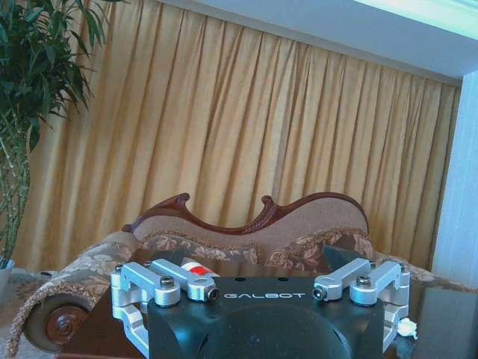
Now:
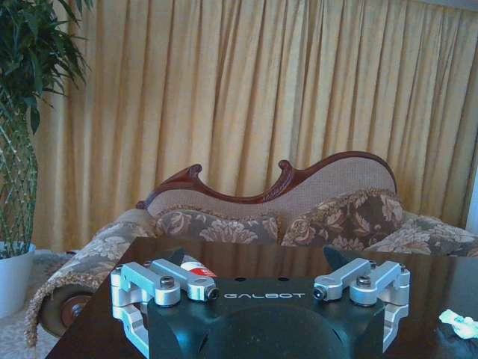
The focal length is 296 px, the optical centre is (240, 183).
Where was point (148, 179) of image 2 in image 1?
[134, 204]
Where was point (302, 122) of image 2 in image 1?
[285, 162]
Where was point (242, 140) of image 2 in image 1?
[228, 174]
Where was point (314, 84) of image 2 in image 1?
[298, 129]
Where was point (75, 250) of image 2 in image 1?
[50, 271]
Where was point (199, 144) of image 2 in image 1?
[187, 175]
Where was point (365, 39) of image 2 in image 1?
[345, 94]
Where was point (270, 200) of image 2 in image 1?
[252, 233]
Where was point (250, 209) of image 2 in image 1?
[232, 239]
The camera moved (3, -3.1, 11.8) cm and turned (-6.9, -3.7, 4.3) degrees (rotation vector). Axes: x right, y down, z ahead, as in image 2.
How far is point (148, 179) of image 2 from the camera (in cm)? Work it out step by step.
Same point in image 1: (134, 204)
Lens distortion: small
With the camera's turn undone = (134, 204) rotated by (6.9, 3.7, -4.3) degrees = (156, 175)
Shift in x = 156 - 148 = 8 px, too small to triangulate
Depth by eye: about 231.1 cm
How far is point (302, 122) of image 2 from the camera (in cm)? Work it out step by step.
Same point in image 1: (285, 162)
Lens distortion: small
With the camera's turn undone = (285, 162) rotated by (6.9, 3.7, -4.3) degrees = (303, 121)
Shift in x = 303 - 302 = 1 px, too small to triangulate
Depth by eye: about 242.6 cm
